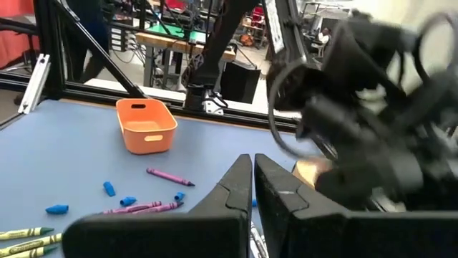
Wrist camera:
What vertical direction in the picture is the orange tray @ 140,135 from the yellow crayon @ 32,244, up or down? -> up
Is the yellow crayon @ 32,244 right of the claw? -> no
Is the orange tray @ 140,135 positioned on the right or on the left of the yellow crayon @ 32,244, as seen in the image? -> right
Is the purple-pink crayon @ 174,178 on the left-hand side of the gripper? -> yes
